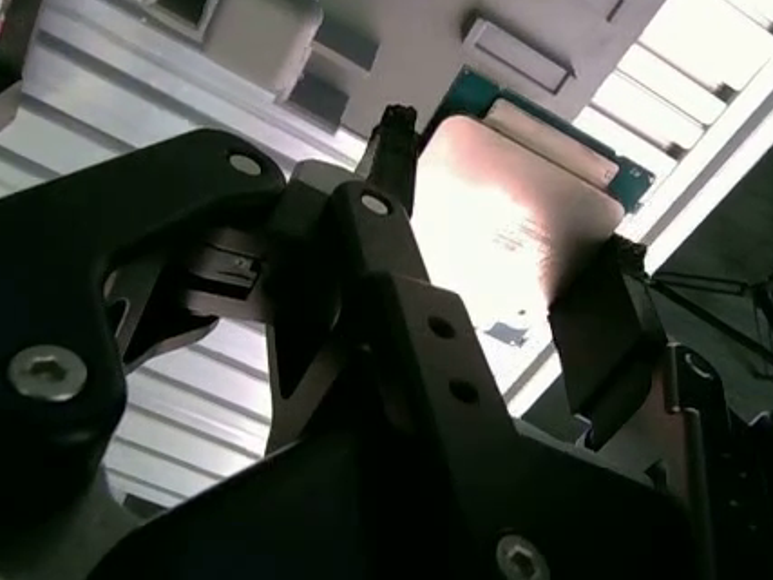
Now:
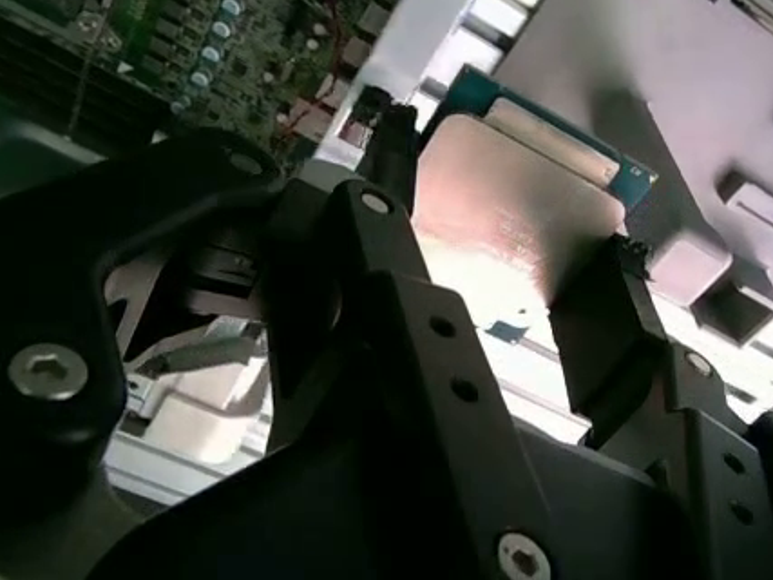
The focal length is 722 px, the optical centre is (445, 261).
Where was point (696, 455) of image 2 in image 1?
on the gripper
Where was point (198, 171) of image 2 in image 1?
on the gripper
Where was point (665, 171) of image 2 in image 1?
out of view
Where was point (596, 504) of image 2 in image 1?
on the gripper
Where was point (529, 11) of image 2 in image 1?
out of view
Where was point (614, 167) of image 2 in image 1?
moved
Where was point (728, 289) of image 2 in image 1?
hidden
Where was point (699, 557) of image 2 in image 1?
on the gripper
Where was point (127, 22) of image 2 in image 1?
out of view
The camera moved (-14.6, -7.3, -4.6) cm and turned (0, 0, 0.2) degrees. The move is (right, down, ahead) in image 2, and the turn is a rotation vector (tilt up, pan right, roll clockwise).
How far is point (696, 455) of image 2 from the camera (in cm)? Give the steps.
In image 1: it moves with the camera, so can't triangulate
Depth ≈ 9.1 cm
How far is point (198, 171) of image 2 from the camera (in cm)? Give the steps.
In image 1: it moves with the camera, so can't triangulate
Depth ≈ 9.9 cm
